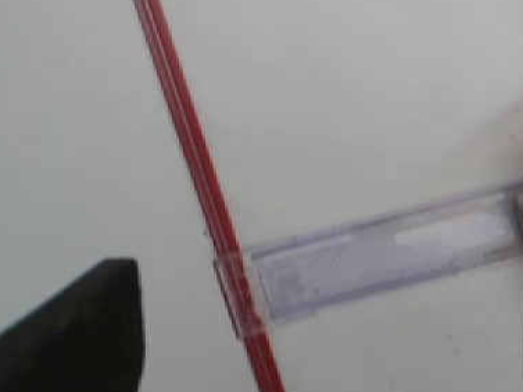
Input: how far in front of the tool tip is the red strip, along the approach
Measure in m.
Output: 0.171 m
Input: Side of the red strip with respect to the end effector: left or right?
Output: left
